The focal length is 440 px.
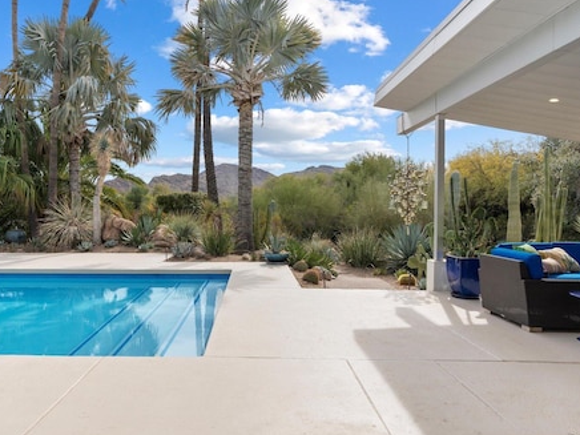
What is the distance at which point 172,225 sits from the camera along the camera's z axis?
10.4m

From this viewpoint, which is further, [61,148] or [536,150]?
[536,150]

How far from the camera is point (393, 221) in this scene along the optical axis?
1060 cm

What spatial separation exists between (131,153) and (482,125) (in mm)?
8531

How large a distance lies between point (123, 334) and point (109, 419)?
2401mm

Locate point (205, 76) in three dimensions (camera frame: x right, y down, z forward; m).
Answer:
(-1.91, -3.15, 9.63)

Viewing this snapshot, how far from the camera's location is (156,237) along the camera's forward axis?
35.2 ft

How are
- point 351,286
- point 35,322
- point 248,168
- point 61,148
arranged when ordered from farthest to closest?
point 61,148, point 248,168, point 351,286, point 35,322

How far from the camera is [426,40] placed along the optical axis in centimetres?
488

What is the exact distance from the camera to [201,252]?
9509 mm

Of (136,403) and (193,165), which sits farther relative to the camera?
(193,165)

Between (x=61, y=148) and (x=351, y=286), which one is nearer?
(x=351, y=286)

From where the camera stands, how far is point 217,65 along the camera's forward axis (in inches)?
378

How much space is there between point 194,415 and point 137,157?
1057 cm

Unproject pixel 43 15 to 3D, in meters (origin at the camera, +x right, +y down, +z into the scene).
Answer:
(-6.96, -5.71, 11.63)

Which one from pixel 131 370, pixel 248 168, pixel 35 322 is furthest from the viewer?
pixel 248 168

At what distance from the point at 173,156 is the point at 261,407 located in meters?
15.2

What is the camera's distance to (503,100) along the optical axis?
19.7 ft

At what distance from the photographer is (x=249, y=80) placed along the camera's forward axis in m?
9.69

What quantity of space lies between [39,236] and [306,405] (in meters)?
10.3

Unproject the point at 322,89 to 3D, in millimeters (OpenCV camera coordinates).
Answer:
(708, -2921, 10190)

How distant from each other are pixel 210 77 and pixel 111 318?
639cm

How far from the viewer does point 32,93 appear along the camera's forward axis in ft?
36.9
